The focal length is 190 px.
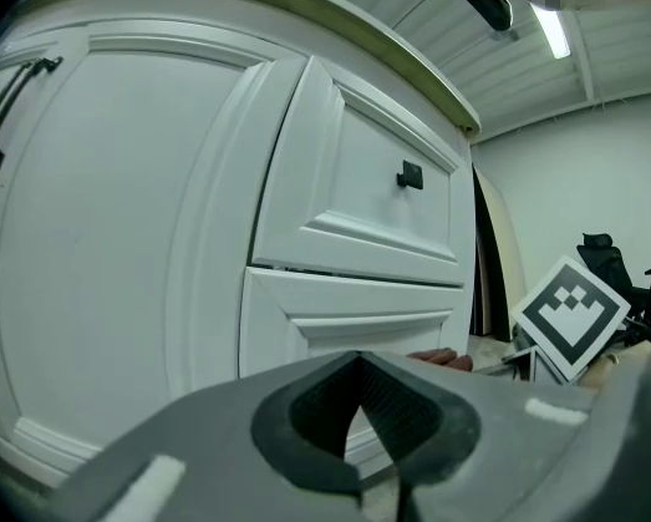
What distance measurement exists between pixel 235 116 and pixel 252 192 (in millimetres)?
68

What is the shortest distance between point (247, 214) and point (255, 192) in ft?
0.059

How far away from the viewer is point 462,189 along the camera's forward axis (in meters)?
0.255

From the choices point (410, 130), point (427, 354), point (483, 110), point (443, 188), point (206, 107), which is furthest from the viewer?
point (483, 110)

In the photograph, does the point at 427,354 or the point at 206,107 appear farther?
the point at 427,354

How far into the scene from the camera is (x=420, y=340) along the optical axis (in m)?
0.204

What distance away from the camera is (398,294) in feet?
0.592

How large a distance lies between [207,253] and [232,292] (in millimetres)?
30

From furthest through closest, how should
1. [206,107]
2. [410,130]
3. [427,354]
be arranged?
[410,130] > [427,354] > [206,107]

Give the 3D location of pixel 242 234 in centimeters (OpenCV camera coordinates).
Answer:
(-5.8, -1.8, 12.7)

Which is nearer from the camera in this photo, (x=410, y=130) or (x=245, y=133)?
(x=245, y=133)

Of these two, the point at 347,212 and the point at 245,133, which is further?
the point at 347,212

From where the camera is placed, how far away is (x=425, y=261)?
199 mm

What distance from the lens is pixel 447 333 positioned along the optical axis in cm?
22.7

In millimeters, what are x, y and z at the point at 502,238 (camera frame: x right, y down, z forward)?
(1662, -210, 1306)

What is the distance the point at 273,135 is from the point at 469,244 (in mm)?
323

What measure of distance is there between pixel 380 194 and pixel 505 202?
8.949ft

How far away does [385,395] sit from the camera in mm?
78

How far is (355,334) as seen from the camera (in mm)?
163

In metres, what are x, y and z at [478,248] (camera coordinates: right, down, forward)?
(1.388, -0.110, 1.369)

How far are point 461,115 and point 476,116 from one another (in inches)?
2.13

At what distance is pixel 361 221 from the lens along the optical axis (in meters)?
0.170

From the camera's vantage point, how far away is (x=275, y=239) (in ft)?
0.438
